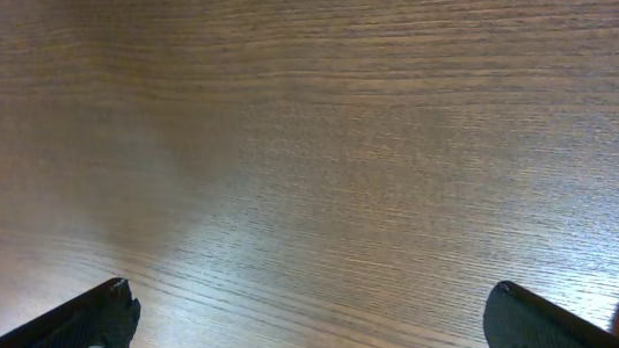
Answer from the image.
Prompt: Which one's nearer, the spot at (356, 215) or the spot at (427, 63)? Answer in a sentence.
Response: Pretty sure it's the spot at (427, 63).

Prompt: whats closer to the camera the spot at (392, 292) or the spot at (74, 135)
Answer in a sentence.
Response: The spot at (392, 292) is nearer.

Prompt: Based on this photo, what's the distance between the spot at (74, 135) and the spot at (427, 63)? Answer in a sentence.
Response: They're about 11.0 in apart.

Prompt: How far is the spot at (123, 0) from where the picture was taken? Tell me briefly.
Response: Approximately 9.6 in.

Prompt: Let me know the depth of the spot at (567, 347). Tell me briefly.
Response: 2.7 in.

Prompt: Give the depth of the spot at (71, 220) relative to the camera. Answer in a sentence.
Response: The spot at (71, 220) sits about 13.7 in away.

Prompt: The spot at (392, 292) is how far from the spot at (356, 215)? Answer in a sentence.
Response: It's about 2.2 in.

